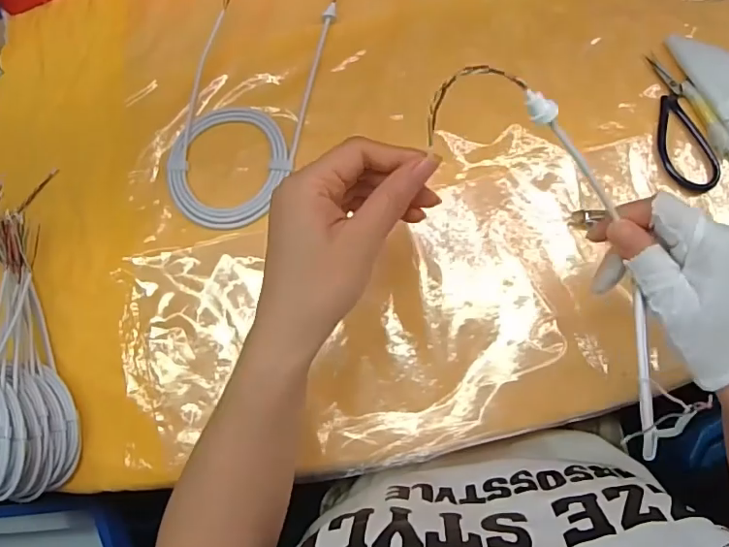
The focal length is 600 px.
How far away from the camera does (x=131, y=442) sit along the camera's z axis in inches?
16.46

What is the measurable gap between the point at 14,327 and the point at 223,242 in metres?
0.18

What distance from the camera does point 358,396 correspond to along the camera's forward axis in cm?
40.9

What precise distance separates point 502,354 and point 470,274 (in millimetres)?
59

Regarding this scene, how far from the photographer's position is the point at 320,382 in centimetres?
41.7

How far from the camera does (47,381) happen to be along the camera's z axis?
0.41 m

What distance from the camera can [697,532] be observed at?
0.833 feet

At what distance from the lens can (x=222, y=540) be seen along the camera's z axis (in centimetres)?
31.4

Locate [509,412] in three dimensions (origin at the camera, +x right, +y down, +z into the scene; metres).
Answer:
(0.095, 0.095, 0.388)

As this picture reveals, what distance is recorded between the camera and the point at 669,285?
265mm

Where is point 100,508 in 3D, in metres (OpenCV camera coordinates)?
(-0.301, 0.276, 0.603)

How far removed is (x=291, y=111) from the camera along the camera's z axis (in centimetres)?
44.3

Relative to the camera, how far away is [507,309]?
1.307 ft

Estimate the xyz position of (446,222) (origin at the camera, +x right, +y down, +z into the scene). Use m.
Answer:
(0.057, -0.035, 0.414)

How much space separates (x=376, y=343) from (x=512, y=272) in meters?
0.10
